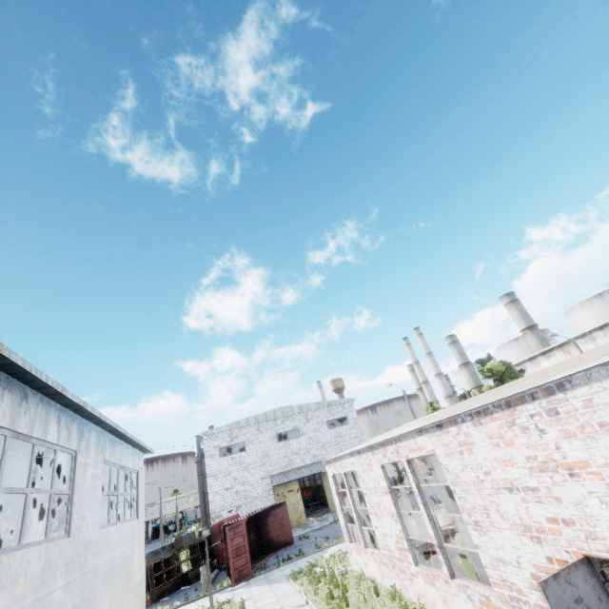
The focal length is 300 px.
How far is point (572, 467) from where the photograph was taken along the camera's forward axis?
5395 mm

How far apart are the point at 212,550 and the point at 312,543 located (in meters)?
8.31

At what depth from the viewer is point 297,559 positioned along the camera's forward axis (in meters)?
20.0

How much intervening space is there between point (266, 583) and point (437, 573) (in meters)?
12.5

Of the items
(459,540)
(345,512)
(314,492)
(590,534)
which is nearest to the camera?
(590,534)

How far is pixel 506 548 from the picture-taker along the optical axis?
6836 millimetres

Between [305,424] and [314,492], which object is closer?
[305,424]

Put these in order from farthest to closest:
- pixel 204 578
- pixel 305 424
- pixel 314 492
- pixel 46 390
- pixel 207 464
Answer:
pixel 314 492, pixel 305 424, pixel 207 464, pixel 204 578, pixel 46 390

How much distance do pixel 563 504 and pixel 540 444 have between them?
1.03 m

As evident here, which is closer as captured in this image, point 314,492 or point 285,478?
point 285,478

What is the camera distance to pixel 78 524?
847 cm

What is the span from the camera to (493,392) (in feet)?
33.6

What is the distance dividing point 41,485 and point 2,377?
1382cm

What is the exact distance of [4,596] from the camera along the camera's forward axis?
5.41 meters

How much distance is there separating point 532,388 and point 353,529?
48.9 ft

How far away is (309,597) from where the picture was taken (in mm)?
13594

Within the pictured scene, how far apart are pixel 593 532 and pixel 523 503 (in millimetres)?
1225

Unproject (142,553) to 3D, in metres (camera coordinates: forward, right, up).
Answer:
(14.49, -7.72, -11.84)

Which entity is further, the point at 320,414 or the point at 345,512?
the point at 320,414

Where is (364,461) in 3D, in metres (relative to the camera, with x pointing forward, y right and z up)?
(12.94, 2.57, -6.69)

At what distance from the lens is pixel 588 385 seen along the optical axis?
503cm

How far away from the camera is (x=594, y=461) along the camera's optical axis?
5070mm

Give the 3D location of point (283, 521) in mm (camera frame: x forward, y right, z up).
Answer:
(25359, -1783, -18108)
